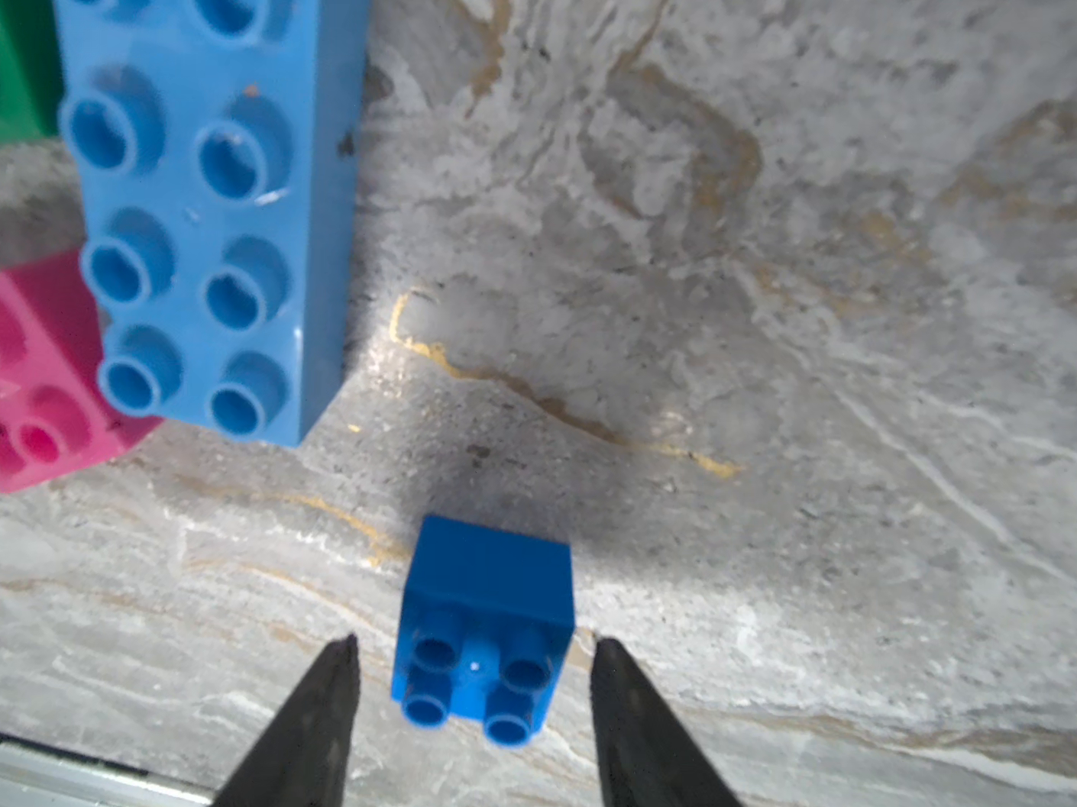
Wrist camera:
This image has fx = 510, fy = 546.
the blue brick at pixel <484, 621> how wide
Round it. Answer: 3 cm or so.
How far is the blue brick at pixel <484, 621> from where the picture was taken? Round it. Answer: 9 cm or so.
